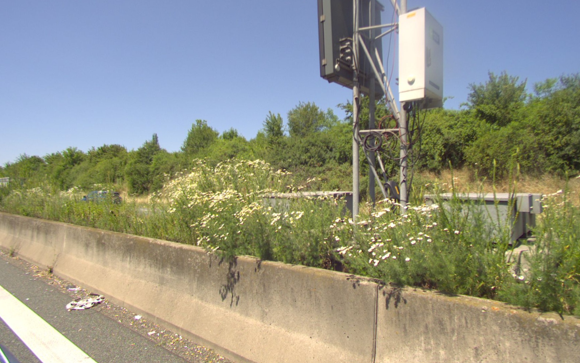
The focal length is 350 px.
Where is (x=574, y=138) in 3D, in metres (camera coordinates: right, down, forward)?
(17.04, -2.49, 21.44)

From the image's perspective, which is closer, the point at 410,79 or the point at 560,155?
the point at 410,79

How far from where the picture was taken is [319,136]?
35.7 meters

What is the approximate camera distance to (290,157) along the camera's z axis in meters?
34.6

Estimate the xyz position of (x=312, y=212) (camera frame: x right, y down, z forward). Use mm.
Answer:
(196, 262, 3032)

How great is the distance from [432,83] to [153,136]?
61689mm

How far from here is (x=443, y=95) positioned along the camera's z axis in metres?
3.26

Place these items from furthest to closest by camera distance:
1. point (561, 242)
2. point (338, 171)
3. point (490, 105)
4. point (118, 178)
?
point (118, 178) → point (338, 171) → point (490, 105) → point (561, 242)

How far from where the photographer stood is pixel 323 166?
32.6 metres

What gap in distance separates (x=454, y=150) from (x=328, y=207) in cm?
2676

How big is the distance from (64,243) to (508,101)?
28001 millimetres

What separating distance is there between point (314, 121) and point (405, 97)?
37.5 meters

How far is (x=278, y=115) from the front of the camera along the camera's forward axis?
41167 mm

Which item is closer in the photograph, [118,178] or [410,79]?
[410,79]

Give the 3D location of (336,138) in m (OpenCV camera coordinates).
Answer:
(4.23, -3.77, 32.01)

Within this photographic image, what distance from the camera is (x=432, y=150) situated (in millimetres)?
26458

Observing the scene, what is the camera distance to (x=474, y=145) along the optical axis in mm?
23656

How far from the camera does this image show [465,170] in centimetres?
235

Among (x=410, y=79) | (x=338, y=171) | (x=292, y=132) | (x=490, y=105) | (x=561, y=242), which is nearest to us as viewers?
(x=410, y=79)

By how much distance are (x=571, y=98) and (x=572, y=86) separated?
5.97ft

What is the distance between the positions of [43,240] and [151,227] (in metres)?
3.27

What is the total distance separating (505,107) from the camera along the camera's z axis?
25.6m
